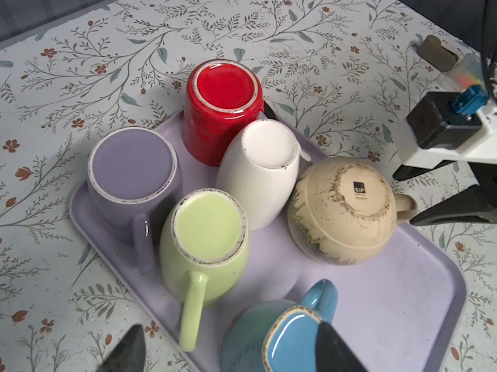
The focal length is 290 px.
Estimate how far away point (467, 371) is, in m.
0.30
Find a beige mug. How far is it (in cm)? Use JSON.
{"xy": [347, 211], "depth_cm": 25.7}
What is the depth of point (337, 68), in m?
0.48
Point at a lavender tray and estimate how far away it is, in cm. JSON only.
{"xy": [402, 293], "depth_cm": 32.1}
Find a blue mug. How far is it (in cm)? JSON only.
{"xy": [268, 362], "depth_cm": 18.3}
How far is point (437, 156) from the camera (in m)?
0.22
